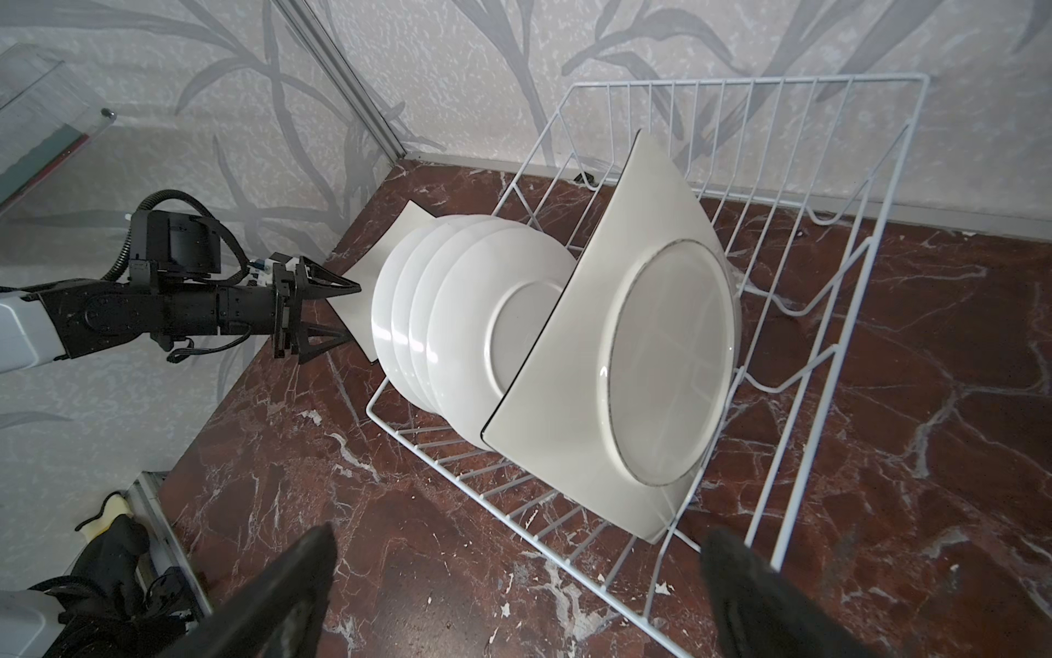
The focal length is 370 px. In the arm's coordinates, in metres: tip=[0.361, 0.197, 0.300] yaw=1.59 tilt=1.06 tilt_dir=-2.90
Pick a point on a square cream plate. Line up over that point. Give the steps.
Square cream plate: at (604, 419)
Where the gripper would land: (630, 563)
Gap right in the picture ~ 0.014 m (measured in the arm's xy plane; from this camera angle, the point appears left of the landing spot)
Gap up in the picture ~ 0.064 m
Picture right, in the arm's axes = (cos(yaw), sin(yaw)) = (cos(1.59), sin(1.59)) = (-0.019, 1.000)
Picture up, in the arm's axes = (-sin(yaw), cos(yaw)) = (-1.000, -0.019)
Move = gap right * picture right + gap up * picture up = 0.014 * (-0.019, 1.000) + 0.064 * (-1.000, -0.019) = (-0.064, 0.013) m
Goal = tip + move = (0.361, 0.197) + (-0.064, 0.013) = (0.297, 0.210) m
Distance to move = sqrt((-0.064)**2 + 0.013**2) = 0.065 m
Lined up before the move (within 0.02 m)? 0.065 >= 0.02, so no
